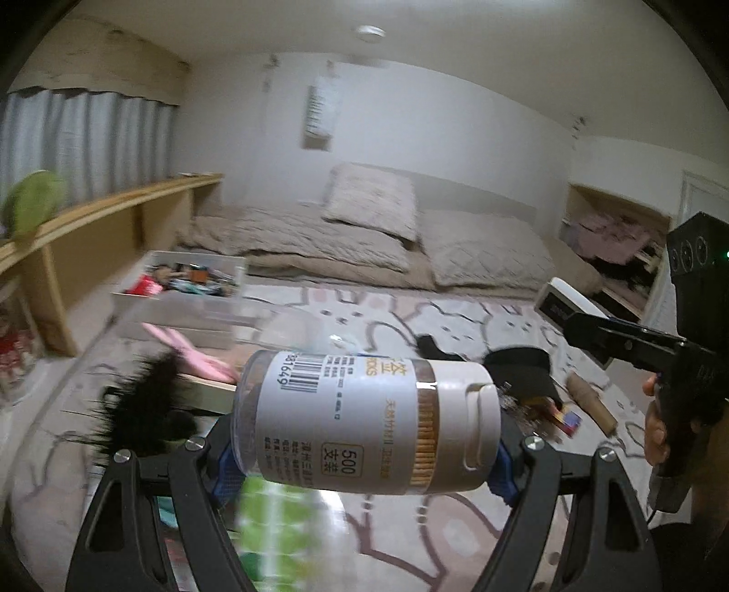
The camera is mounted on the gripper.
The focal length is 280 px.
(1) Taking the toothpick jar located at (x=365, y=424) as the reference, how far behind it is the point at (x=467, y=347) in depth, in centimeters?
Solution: 64.0 centimetres
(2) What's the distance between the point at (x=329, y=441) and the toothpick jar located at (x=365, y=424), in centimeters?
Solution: 1.1 centimetres
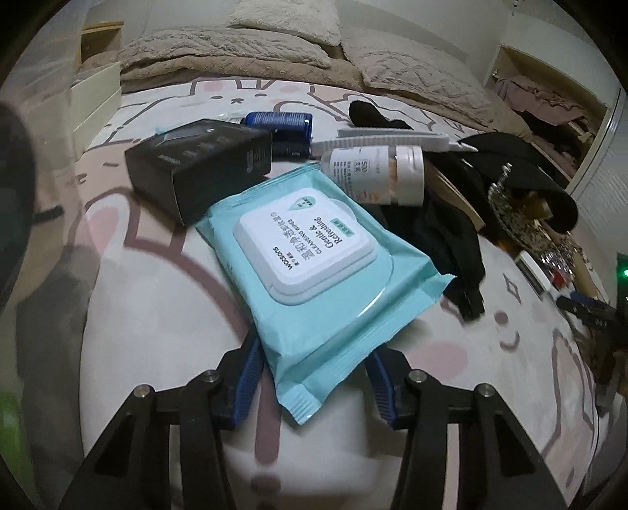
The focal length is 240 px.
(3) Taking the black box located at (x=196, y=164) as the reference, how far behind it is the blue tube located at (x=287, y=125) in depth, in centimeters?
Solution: 7.6 centimetres
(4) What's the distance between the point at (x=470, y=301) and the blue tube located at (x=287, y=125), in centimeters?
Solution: 23.2 centimetres
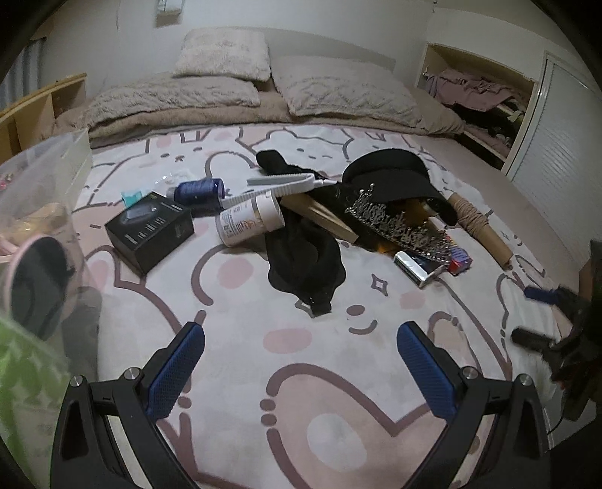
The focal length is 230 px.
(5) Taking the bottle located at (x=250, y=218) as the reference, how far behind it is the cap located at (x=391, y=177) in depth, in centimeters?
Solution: 4.4 centimetres
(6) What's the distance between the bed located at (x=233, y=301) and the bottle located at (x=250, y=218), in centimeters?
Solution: 10.0 centimetres
